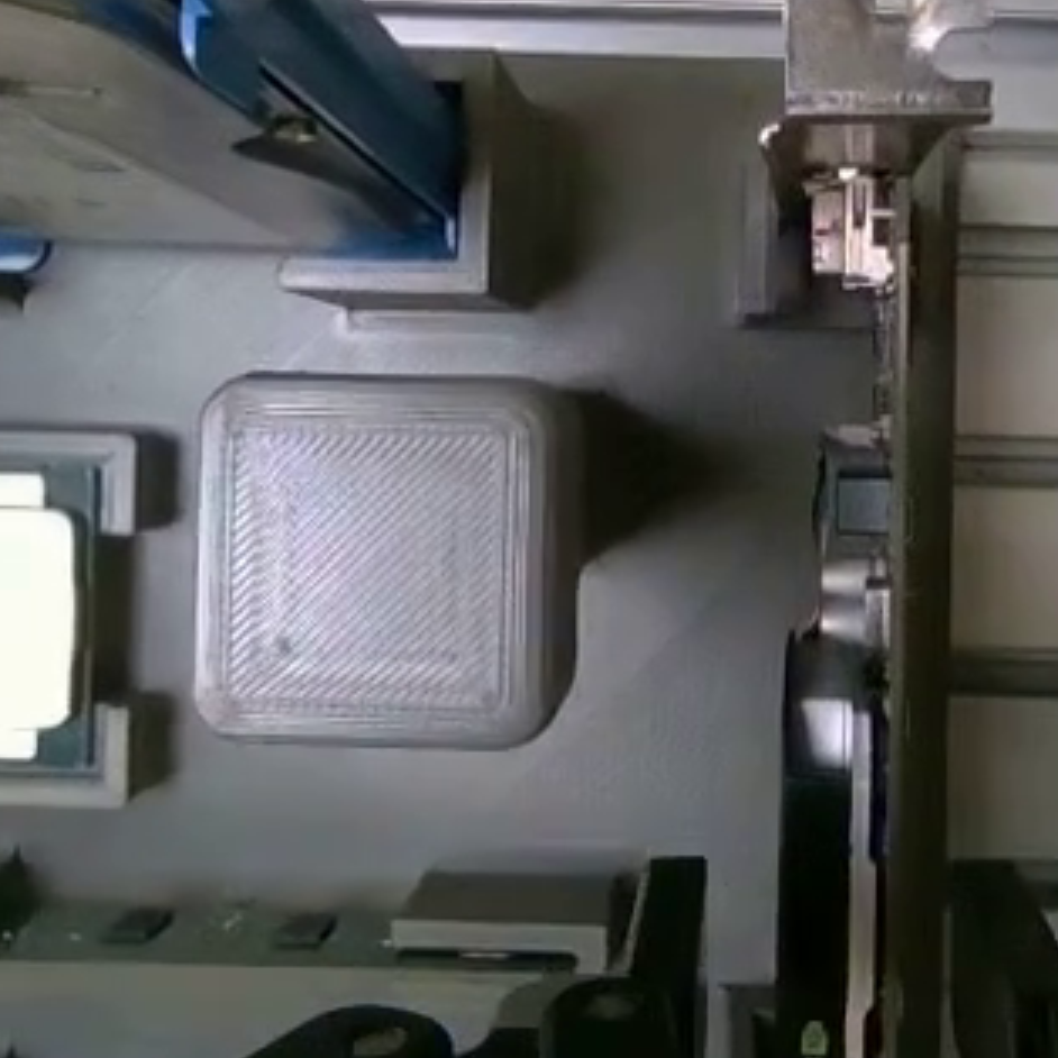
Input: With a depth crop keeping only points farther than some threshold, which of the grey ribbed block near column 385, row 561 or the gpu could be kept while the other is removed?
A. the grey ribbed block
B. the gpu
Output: B.
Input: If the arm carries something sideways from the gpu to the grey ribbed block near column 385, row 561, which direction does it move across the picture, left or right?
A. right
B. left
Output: B.
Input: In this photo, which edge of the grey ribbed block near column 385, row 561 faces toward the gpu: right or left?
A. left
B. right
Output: B.
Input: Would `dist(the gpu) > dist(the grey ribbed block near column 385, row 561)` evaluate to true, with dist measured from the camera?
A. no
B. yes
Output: B.
